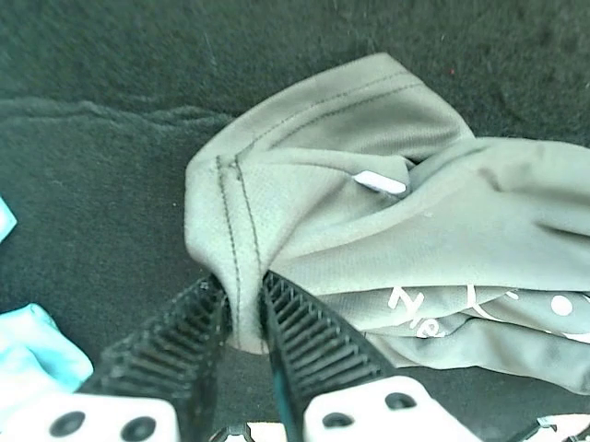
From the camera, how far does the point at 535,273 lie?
0.610 ft

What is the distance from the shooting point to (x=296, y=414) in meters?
0.081

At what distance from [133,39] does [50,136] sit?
57 millimetres

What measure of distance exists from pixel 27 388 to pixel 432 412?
204 millimetres

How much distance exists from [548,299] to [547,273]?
2.5 centimetres

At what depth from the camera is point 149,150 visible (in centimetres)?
18.7

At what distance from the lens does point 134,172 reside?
0.191 metres

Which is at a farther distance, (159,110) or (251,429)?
(251,429)

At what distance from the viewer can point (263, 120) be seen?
0.153m

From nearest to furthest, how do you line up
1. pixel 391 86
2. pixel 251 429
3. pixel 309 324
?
pixel 309 324, pixel 391 86, pixel 251 429

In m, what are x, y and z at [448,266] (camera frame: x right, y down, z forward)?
(0.068, 0.021, 0.175)

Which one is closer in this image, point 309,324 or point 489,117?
point 309,324

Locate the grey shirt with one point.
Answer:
(350, 212)

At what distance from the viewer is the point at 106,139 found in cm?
18.5

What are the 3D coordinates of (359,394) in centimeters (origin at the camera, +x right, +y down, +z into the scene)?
(1.4, 3.3, 7.7)

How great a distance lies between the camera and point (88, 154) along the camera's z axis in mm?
187

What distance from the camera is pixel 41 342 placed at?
0.215 metres

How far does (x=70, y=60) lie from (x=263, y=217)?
0.361ft
